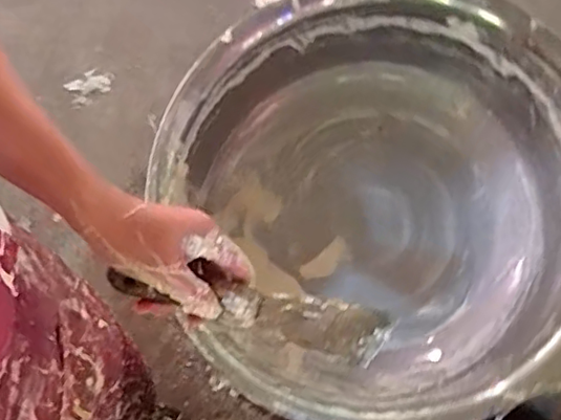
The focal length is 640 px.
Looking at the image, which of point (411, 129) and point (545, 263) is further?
point (411, 129)

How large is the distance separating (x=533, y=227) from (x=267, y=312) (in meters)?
0.49

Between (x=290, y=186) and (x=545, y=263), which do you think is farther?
(x=290, y=186)

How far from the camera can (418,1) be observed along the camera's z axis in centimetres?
80.8

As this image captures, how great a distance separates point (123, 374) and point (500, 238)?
0.52 m

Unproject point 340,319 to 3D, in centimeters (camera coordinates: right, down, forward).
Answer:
(4.6, 8.6, 49.1)

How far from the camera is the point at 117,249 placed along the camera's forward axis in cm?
43.9

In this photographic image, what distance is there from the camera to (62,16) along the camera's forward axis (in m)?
1.77

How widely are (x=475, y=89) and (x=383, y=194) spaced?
17.8 cm

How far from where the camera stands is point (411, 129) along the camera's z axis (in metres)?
0.93

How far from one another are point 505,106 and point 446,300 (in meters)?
0.26

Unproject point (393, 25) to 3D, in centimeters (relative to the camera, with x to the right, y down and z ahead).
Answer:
(14.0, -22.5, 85.3)

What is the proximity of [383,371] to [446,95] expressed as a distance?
378mm

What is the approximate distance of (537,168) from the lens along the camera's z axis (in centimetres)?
83.8

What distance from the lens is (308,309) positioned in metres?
0.49

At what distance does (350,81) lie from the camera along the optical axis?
908mm

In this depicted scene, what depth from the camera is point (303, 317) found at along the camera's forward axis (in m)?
0.49

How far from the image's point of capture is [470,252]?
2.931ft

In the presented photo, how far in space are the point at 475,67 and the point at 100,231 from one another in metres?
0.59

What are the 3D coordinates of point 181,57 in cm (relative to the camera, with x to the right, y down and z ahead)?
(-24.4, -36.6, 163.4)

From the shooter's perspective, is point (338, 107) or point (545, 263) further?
point (338, 107)
